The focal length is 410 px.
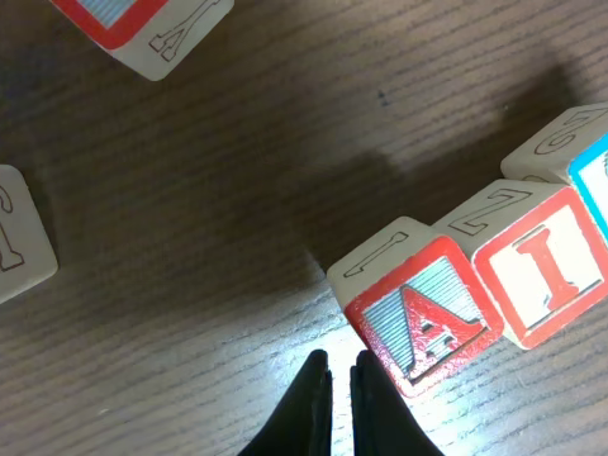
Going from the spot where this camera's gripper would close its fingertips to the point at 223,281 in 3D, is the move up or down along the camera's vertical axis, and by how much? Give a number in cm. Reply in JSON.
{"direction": "up", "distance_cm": 1.9}

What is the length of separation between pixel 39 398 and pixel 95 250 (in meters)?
0.045

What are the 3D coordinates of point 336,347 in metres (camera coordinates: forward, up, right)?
(0.123, -0.036, 0.010)

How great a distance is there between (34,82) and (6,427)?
9.2cm

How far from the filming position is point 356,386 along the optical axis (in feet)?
0.262

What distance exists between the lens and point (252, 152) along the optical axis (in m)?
0.112

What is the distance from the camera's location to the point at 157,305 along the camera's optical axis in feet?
0.382

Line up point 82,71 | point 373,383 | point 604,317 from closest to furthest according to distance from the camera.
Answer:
point 373,383
point 82,71
point 604,317

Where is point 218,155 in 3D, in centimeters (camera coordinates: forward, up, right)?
(11.1, 1.9, -2.2)

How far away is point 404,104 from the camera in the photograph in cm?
11.3

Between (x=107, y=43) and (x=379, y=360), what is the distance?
8.2 centimetres

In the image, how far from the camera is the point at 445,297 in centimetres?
9.1

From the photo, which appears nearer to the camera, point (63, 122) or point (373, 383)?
point (373, 383)

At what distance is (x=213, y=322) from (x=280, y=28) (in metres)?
0.082

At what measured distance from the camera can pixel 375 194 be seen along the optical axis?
11.7 cm

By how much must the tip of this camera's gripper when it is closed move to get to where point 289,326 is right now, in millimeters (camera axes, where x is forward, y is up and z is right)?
(26, 5, -11)

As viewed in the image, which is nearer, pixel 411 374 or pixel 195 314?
pixel 411 374

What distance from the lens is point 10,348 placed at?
0.377ft

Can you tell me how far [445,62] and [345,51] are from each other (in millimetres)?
29

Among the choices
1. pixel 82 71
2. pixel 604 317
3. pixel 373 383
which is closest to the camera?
pixel 373 383

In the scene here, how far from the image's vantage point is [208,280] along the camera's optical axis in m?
0.117

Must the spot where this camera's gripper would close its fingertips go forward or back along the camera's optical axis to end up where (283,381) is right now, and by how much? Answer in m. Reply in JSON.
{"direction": "forward", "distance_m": 0.028}

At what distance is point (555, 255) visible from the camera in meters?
0.091

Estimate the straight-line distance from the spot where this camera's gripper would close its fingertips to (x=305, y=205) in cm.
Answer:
4.6

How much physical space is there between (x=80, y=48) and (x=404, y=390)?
4.47 inches

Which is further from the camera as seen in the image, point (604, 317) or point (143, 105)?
point (604, 317)

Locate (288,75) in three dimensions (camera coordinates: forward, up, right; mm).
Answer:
(110, 40, -4)
